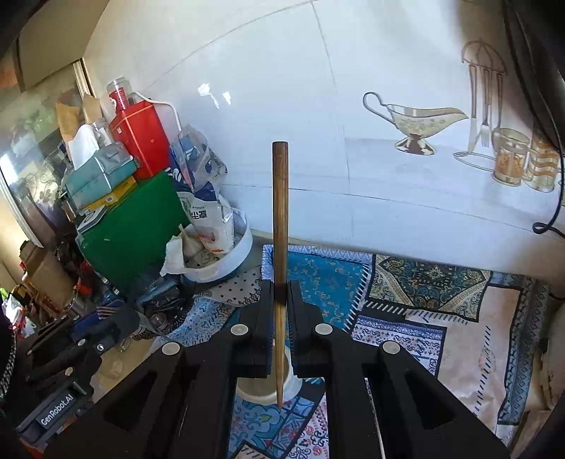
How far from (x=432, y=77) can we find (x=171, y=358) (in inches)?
12.28

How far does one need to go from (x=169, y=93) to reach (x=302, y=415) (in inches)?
25.26

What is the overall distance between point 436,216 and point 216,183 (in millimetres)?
347

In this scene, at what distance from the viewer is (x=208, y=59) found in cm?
26.4

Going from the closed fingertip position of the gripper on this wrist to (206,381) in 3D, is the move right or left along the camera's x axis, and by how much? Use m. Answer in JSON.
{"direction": "left", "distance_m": 0.022}

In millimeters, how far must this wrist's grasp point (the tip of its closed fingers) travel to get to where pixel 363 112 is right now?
238

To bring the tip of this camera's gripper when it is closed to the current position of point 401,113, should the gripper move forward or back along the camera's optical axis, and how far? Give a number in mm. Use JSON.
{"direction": "forward", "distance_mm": 71}

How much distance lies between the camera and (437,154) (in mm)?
205

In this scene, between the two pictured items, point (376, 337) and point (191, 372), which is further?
point (376, 337)

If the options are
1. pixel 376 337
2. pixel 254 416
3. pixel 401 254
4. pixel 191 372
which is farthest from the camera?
pixel 401 254

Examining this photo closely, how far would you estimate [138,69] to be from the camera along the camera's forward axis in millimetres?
335

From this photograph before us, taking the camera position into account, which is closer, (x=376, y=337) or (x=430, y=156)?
(x=430, y=156)

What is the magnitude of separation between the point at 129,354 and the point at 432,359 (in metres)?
0.624

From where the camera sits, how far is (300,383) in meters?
0.273

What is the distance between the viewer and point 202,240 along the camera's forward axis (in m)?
0.412

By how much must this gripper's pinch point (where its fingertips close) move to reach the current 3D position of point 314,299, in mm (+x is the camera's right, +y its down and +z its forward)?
(72, 90, 269)

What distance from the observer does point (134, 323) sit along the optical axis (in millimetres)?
120

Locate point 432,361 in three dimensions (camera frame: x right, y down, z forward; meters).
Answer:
(0.251, 0.206, 0.236)

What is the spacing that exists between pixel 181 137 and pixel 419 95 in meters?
0.355

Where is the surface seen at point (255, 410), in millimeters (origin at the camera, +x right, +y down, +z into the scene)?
(-32, 282, 261)

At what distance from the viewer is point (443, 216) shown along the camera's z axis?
0.252 meters

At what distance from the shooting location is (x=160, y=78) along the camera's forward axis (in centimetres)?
33.4

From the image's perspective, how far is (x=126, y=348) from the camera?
38.9 centimetres

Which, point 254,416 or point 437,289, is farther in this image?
point 437,289

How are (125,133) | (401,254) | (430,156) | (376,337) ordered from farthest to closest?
(125,133), (401,254), (376,337), (430,156)

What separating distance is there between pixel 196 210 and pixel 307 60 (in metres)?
0.297

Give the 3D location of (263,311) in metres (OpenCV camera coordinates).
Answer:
(-0.006, 0.033, 0.089)
